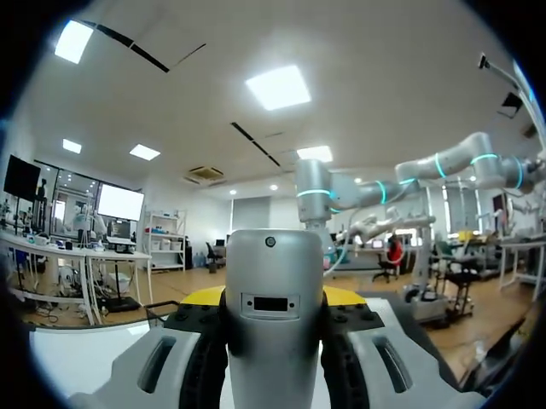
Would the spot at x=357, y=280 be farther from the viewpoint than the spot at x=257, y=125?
Yes
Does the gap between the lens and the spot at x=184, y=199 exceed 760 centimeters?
No
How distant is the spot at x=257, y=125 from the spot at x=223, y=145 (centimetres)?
Roughly 84 centimeters
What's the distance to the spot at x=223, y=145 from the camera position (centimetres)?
Roughly 301 centimeters
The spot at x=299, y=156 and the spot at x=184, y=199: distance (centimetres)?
Roughly 377 centimeters
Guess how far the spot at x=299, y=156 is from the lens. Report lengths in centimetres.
Roughly 341 centimeters
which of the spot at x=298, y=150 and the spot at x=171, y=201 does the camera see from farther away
The spot at x=171, y=201
